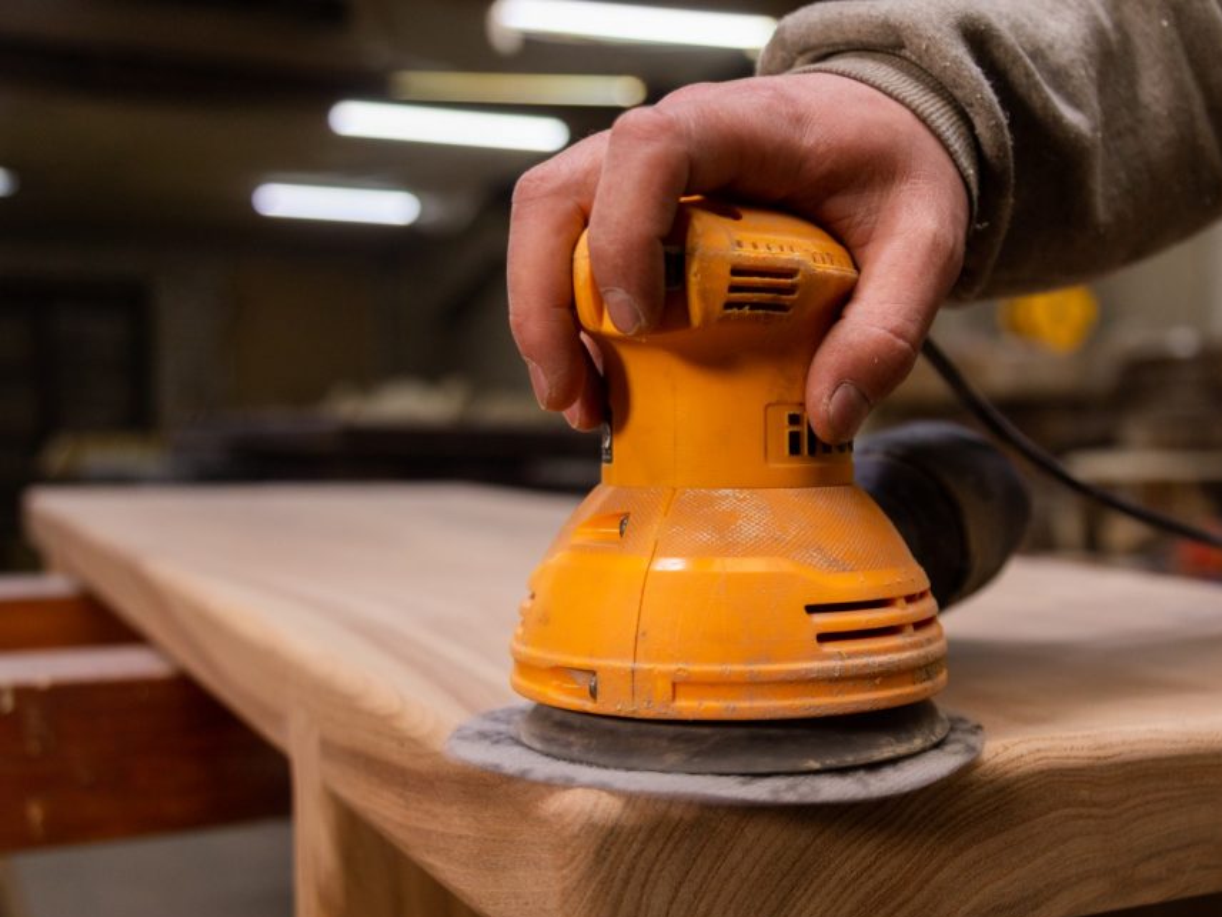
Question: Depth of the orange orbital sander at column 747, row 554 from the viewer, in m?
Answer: Depth: 0.572 meters.

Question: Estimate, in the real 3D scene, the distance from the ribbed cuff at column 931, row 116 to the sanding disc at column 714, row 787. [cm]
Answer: I get 20.9 centimeters.

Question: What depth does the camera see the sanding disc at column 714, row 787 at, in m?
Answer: Roughly 0.548 meters.

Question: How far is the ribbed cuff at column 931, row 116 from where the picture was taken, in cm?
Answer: The camera is 61.5 centimeters from the ribbed cuff at column 931, row 116.

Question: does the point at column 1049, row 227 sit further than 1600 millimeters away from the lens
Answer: no

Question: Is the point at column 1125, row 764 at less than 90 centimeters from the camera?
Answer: yes

